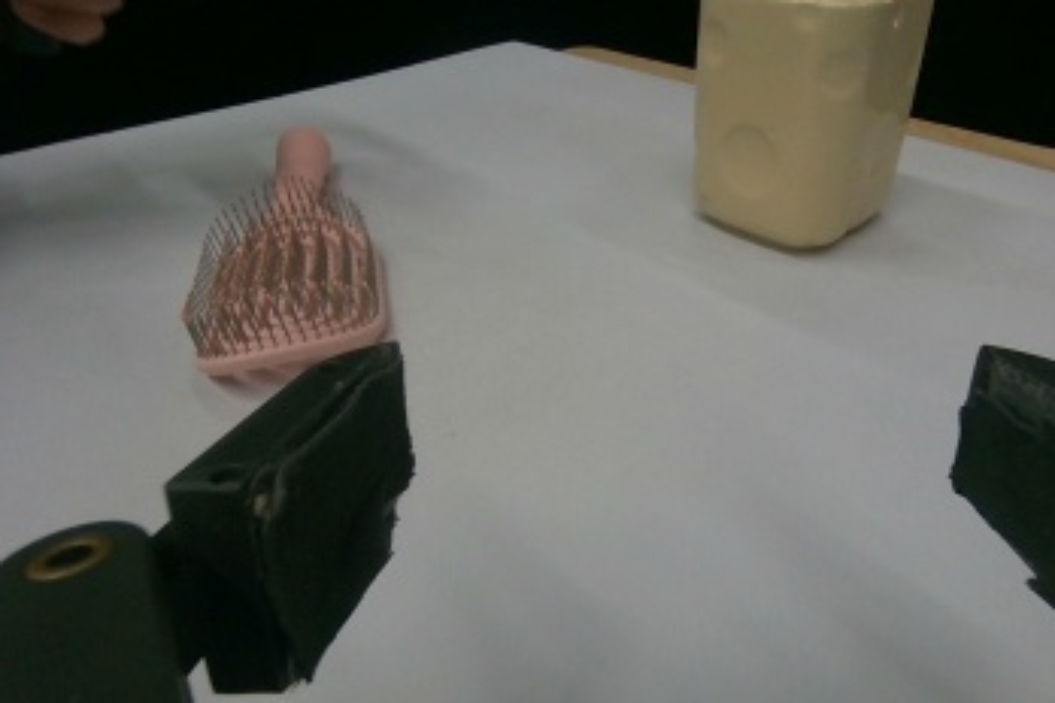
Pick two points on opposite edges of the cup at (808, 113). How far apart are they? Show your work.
Real size ~ 9.6 cm
Opposite edges: (695, 113), (907, 113)
Apparent size = 907 - 695 = 212 px
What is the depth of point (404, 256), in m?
0.327
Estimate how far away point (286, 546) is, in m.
0.064
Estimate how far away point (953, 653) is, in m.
0.159
